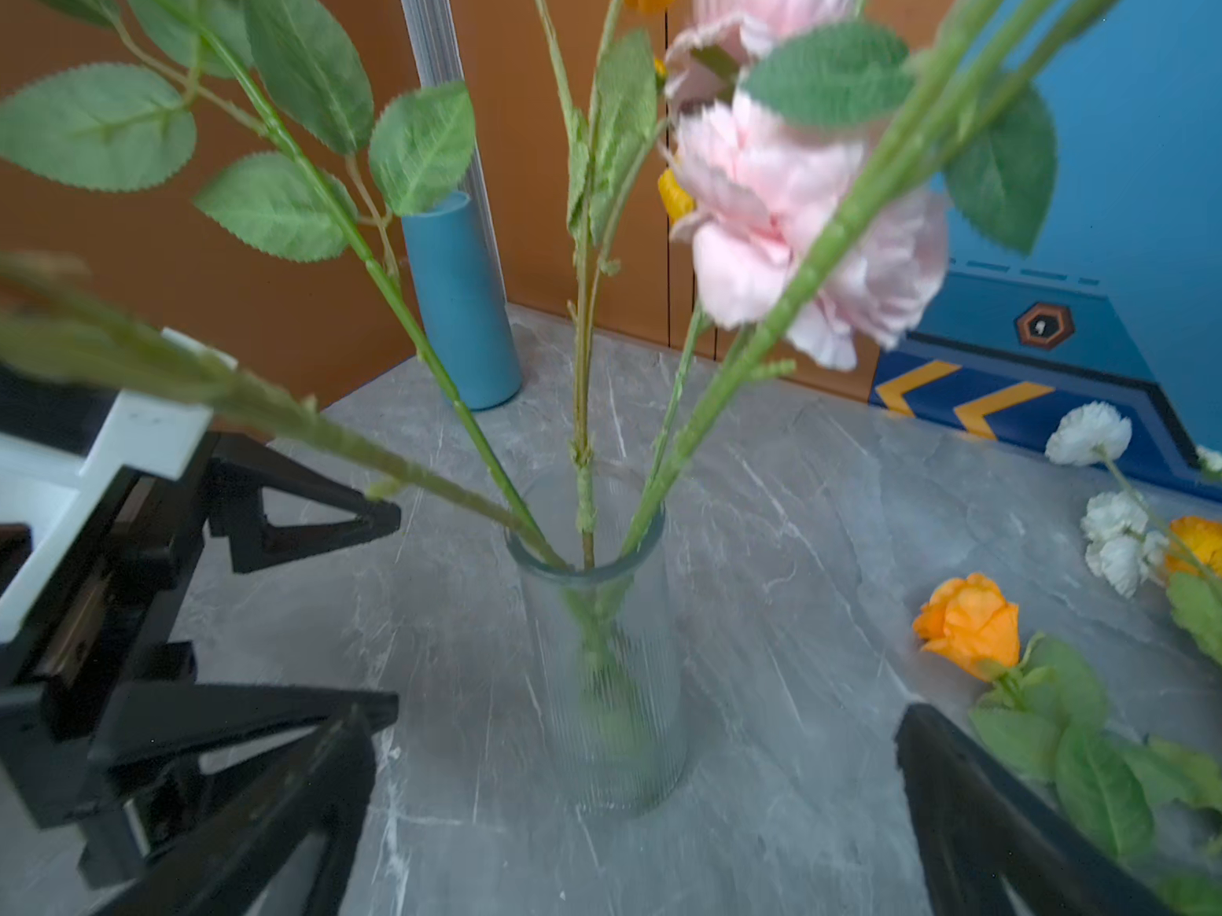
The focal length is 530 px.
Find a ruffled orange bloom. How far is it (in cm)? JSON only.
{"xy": [970, 623], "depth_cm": 34.9}
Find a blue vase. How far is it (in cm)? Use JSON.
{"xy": [461, 304], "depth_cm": 55.8}
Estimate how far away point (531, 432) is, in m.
0.600
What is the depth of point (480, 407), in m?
0.629
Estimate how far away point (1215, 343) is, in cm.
44.4
